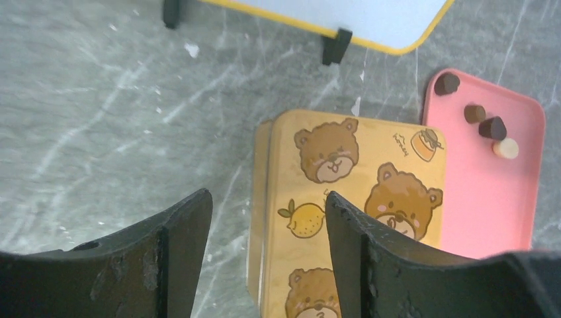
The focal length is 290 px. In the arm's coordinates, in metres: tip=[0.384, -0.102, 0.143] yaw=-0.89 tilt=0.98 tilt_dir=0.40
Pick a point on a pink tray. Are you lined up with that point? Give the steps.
Pink tray: pixel (491, 182)
Where the gripper would land if it went straight down: (222, 183)
Gap right in the picture: about 0.367 m
Gap up in the picture: about -0.001 m
Picture right, in the arm's axes = (cos(yaw), sin(yaw)) = (cos(-0.89), sin(-0.89)) = (0.629, -0.777)
Picture up, in the arm's axes = (-sin(yaw), cos(yaw)) = (0.777, 0.629)
Move = gap right * picture right + gap up * picture up = 0.367 * (0.629, -0.777) + (-0.001) * (0.777, 0.629) = (0.230, -0.286) m
New position = tip + move = (0.384, -0.102) + (0.230, -0.286) = (0.614, -0.388) m
Length of the move = sqrt(0.230^2 + (-0.286)^2) = 0.367 m
Lined up (within 0.02 m)? 0.367 >= 0.02, so no
